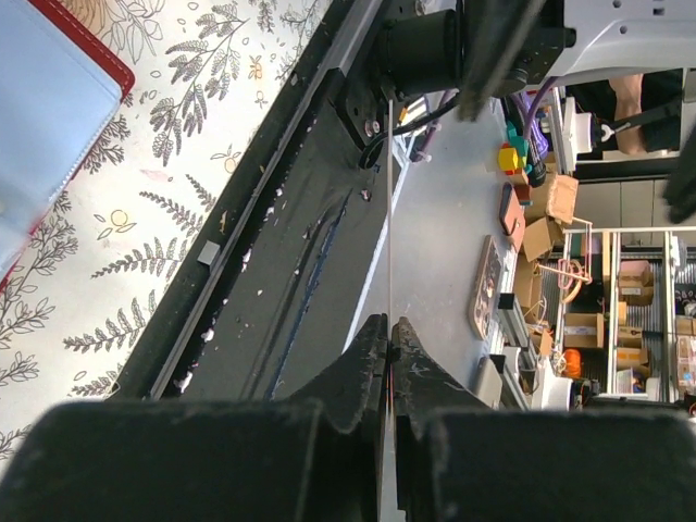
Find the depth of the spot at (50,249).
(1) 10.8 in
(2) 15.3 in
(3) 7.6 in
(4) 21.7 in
3

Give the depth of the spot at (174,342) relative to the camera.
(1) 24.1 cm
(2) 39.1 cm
1

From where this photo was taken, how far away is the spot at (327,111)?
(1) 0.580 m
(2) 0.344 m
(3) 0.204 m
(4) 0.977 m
2

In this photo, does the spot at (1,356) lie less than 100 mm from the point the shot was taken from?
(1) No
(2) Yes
1

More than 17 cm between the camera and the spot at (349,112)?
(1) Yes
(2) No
1

